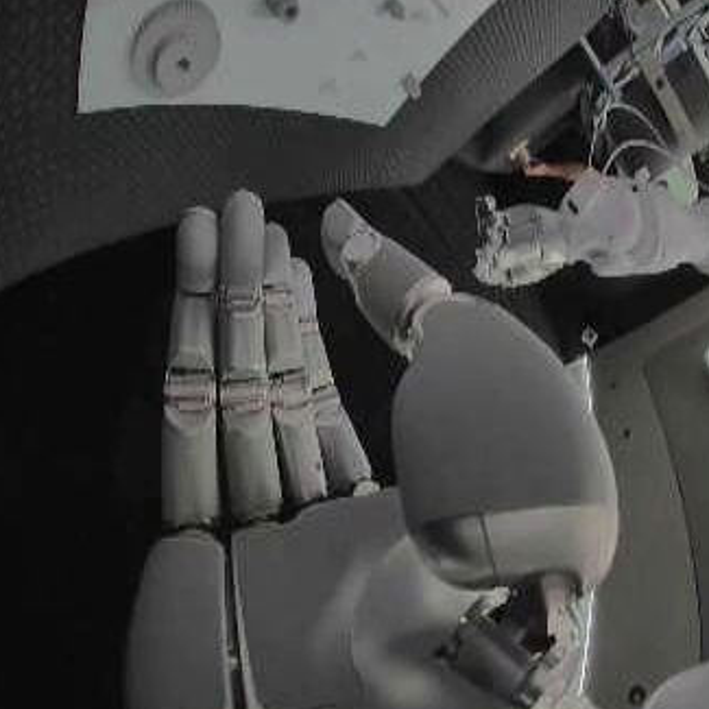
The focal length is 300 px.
> Looking at this photo, would you say pixel (313, 179) is nearer to the camera than pixel (245, 125)? Reply YES or NO.
NO
> Looking at this photo, would you say pixel (214, 38) is nearer to the camera than pixel (260, 107)? Reply YES or NO.
YES
> Looking at this photo, would you say pixel (299, 68) is nearer to the camera than pixel (199, 35)? Reply YES or NO.
NO
> How far is pixel (299, 68) away from pixel (199, 35)?
It's about 10.6 cm.
> How far does the camera sit from pixel (267, 151)?
Depth: 30.2 cm.
